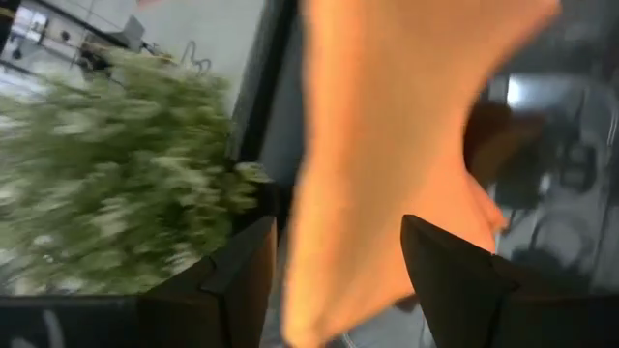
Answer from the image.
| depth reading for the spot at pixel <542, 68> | 22.2cm |
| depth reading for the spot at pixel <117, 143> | 17.3cm |
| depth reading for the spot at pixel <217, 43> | 204.0cm |
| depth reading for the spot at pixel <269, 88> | 38.7cm |
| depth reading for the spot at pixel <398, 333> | 23.5cm |
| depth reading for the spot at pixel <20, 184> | 16.2cm |
